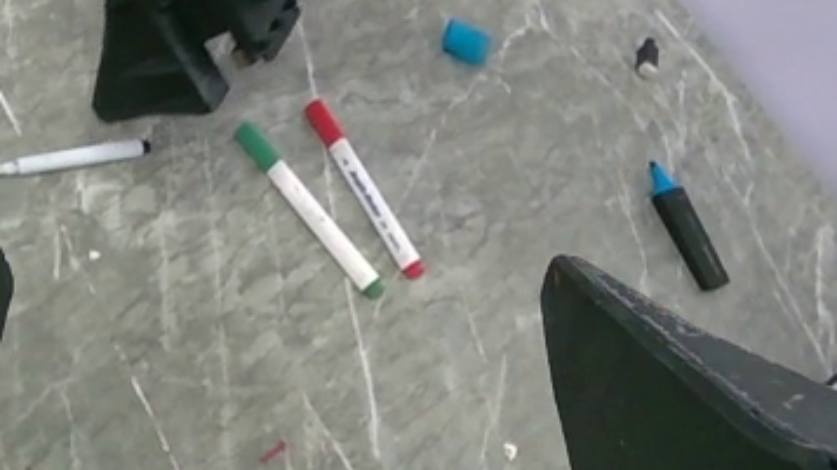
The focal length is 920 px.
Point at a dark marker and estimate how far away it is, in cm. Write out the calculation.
Location: (678, 215)
Endpoints: (651, 162), (715, 288)
Size in the image = √((715 - 651)² + (288 - 162)²) = 141 px
True size ≈ 9.7 cm
Distance from the camera = focal length · true size / size in the image = 920 · 9.7 / 141 = 63.3 cm
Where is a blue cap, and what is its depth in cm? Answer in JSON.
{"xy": [464, 41], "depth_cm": 64.5}
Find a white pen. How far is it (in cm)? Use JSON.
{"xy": [109, 151], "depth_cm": 48.7}
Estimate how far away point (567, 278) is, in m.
0.135
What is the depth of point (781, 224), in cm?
70.0
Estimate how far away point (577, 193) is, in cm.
62.4
